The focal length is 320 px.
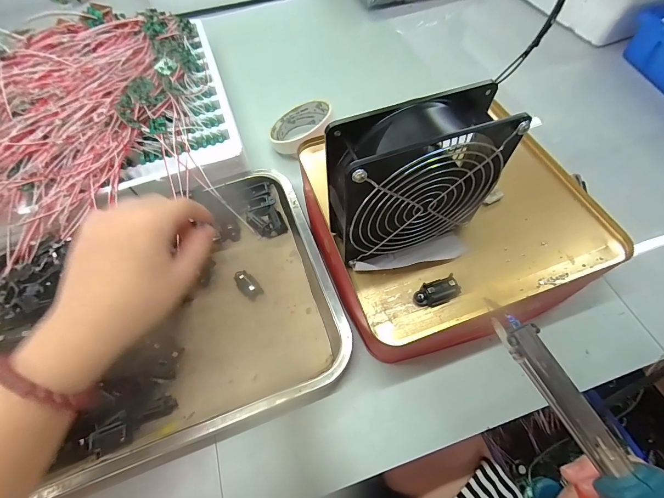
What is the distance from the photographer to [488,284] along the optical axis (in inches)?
10.33

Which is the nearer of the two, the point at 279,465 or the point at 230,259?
the point at 279,465

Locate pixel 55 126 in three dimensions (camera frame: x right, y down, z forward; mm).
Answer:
(-305, -135, 352)

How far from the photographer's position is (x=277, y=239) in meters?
0.362

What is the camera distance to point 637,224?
21.77 inches

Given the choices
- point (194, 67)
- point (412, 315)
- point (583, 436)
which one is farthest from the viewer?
point (194, 67)

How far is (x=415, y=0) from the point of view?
615 mm

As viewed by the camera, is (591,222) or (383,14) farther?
(383,14)

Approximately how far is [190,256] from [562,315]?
342 mm

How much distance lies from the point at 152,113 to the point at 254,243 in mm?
209

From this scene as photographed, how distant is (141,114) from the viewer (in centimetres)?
37.6

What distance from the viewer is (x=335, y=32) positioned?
24.00 inches

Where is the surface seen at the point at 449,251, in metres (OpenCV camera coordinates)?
(0.102, 0.002, 0.276)

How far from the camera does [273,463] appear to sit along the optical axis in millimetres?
277

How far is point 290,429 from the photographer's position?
0.954 ft

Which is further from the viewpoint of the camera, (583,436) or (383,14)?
(383,14)

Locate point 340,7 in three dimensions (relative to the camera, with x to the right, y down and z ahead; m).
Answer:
(0.016, -0.461, 0.611)

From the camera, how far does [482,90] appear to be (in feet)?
0.686

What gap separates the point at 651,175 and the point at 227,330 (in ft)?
2.168

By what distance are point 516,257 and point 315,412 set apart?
22.7cm

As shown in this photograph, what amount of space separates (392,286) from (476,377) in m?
0.104

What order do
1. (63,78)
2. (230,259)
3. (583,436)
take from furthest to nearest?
(63,78)
(230,259)
(583,436)

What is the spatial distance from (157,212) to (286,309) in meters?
0.155
